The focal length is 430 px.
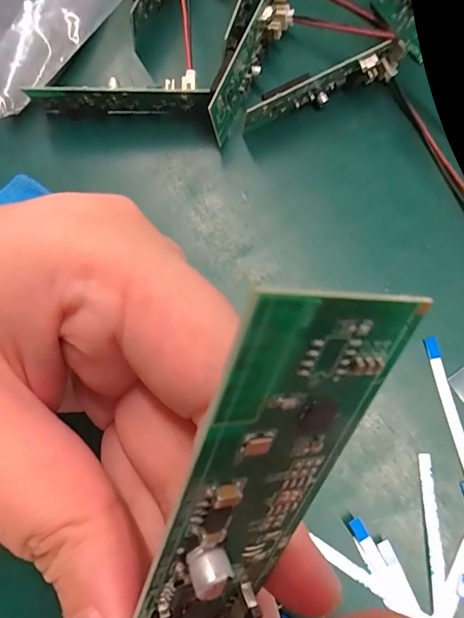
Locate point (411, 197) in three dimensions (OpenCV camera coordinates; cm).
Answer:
(7.6, -4.8, 18.1)

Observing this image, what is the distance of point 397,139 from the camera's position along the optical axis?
0.19 meters

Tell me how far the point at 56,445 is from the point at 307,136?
0.17 m

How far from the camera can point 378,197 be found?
181 mm

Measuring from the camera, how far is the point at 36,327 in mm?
70

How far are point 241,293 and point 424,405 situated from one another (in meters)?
0.08

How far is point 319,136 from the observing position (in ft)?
0.63

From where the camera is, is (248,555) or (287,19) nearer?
(248,555)

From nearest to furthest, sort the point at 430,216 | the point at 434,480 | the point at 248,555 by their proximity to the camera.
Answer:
the point at 248,555 < the point at 434,480 < the point at 430,216

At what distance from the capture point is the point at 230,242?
181 mm

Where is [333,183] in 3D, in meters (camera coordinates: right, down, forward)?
(0.044, -0.054, 0.184)

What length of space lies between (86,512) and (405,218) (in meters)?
0.16

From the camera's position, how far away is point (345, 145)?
18.9 centimetres

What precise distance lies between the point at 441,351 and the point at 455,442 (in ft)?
0.11

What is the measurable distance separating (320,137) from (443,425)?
0.429ft

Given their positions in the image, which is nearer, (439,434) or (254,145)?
(439,434)

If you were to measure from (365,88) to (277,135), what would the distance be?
46 millimetres

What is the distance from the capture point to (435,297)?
171 millimetres

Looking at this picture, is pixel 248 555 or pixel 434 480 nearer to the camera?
pixel 248 555

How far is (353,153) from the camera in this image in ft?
0.61

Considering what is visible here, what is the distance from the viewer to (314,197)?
0.18 meters

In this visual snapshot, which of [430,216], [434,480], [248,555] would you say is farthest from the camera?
[430,216]

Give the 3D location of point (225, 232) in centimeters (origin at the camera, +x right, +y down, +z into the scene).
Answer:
(-0.3, -3.3, 18.3)
